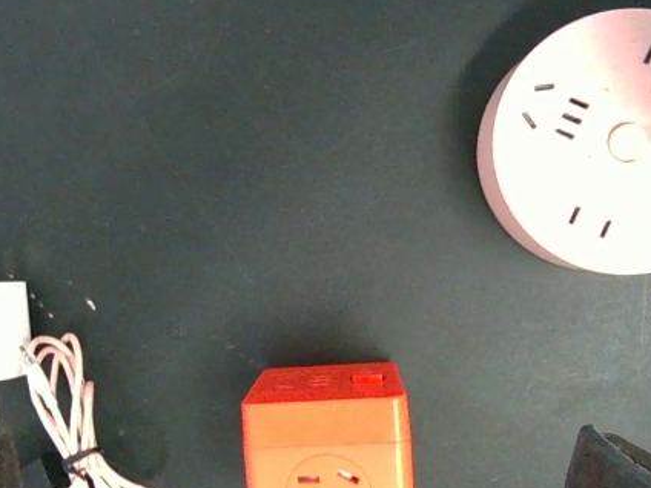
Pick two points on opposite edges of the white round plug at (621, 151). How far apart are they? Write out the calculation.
Real span ≈ 10.0 cm
Edge pixels: (591, 15), (648, 271)
Apparent span = √((648 - 591)² + (271 - 15)²) = 262 px
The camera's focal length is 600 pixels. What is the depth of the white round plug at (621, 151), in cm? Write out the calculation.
Distance from the camera = focal length · real span / apparent span = 600 · 10.0 / 262 = 22.9 cm
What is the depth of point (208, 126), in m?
0.271
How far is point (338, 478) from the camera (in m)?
0.210
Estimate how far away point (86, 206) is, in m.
0.278
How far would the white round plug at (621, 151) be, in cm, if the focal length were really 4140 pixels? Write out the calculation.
Distance from the camera = focal length · real span / apparent span = 4140 · 10.0 / 262 = 158.0 cm
